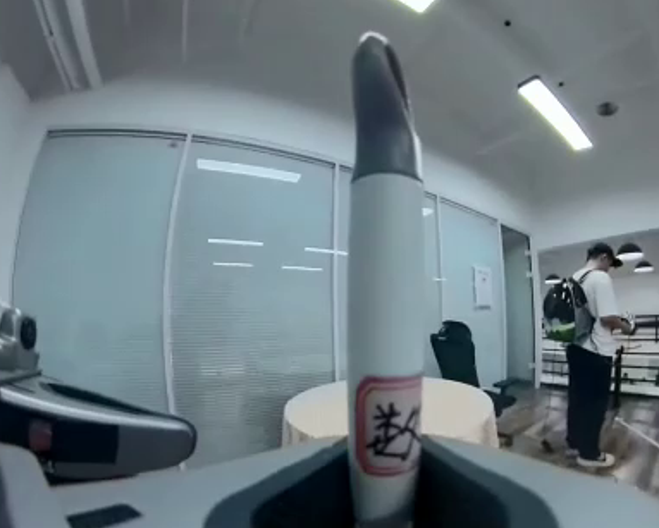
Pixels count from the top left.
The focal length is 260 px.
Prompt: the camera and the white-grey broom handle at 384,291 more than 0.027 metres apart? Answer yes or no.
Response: yes

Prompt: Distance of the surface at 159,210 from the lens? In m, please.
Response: 1.639 metres

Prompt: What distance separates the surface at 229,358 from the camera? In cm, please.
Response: 160.5 centimetres

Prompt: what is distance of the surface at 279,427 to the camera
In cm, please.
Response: 159.7 centimetres

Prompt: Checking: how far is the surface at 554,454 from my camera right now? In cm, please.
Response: 115.4 centimetres

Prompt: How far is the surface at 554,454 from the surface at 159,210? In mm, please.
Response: 3334 millimetres

